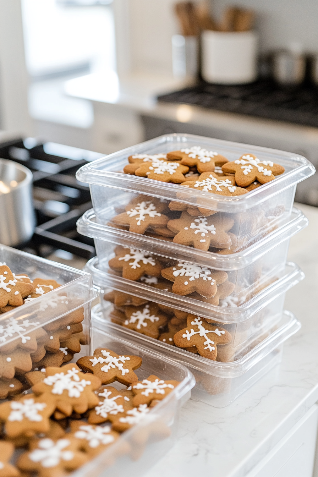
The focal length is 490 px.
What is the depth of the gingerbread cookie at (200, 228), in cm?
66.6
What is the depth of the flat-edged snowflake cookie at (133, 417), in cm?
53.4
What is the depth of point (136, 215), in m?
0.720
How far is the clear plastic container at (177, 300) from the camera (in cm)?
74.7
